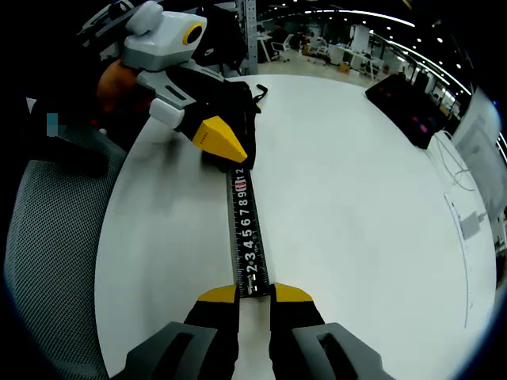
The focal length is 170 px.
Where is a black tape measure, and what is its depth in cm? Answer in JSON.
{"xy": [252, 280], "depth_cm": 10.9}
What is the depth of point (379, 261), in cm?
12.6
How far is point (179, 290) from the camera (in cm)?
12.5
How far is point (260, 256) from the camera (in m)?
0.117
